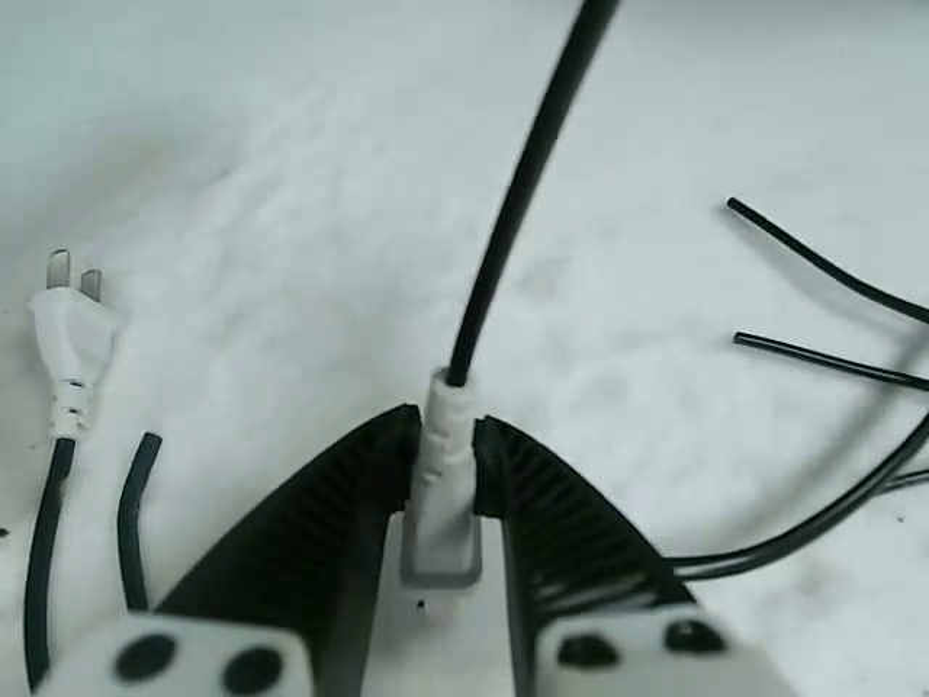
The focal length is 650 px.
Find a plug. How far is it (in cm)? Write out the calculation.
Position in the image: (76, 330)
Edge pixels: (62, 250), (90, 413)
Size in the image = √((90 − 62)² + (413 − 250)²) = 165 px
True size ≈ 4.8 cm
Depth = focal length × true size ÷ size in the image = 650 × 4.8 ÷ 165 = 18.9 cm
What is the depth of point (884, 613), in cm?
15.0
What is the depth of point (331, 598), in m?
0.085
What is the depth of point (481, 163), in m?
0.235
